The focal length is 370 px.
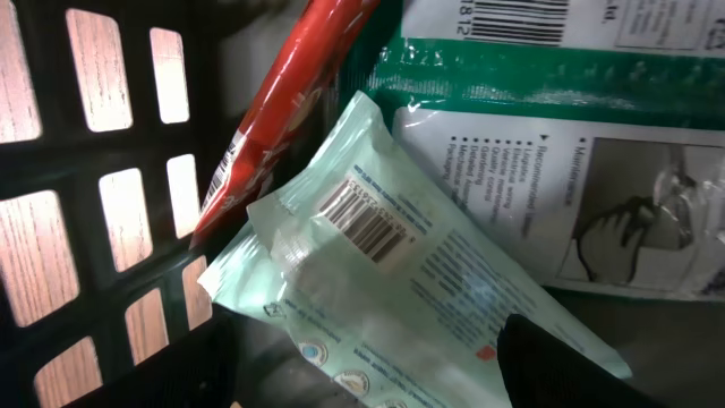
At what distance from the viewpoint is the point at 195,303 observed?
0.130 metres

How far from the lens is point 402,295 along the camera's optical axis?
0.416 ft

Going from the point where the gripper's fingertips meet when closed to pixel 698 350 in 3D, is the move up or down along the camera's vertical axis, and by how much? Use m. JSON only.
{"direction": "down", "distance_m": 0.021}

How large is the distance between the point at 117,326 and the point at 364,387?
8.2cm

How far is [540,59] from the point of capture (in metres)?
0.110

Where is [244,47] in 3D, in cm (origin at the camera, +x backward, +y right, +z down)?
(-12.1, -4.0, -5.2)

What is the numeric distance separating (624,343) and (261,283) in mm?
138

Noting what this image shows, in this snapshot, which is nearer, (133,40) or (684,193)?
(133,40)

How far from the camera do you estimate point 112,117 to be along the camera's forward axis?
9.1 centimetres

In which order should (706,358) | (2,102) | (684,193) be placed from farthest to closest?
1. (706,358)
2. (684,193)
3. (2,102)

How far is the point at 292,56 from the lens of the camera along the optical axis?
10.1cm

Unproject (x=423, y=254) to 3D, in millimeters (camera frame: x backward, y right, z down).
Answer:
(-123, 19, 17)

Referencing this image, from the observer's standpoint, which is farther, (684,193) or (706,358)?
(706,358)

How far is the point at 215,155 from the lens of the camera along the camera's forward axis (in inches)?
5.13

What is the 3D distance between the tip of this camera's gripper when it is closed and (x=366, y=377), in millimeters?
46

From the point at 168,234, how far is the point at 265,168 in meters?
0.036

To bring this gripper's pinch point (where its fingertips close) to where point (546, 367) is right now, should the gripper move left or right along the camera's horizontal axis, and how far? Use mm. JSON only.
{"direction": "right", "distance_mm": 36}

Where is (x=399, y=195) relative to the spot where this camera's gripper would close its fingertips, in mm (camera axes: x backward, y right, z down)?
(-24, 12, -37)

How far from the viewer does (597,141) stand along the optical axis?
0.377ft

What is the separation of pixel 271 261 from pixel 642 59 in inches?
5.07

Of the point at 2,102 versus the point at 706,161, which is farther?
the point at 706,161

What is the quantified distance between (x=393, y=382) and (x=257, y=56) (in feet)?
0.405

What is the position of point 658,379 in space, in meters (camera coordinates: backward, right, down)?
(-0.142, 0.115, 0.068)

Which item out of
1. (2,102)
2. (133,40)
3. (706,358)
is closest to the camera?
(2,102)

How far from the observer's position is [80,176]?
0.085 m

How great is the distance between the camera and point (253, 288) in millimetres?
123

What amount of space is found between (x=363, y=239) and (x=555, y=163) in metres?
0.067
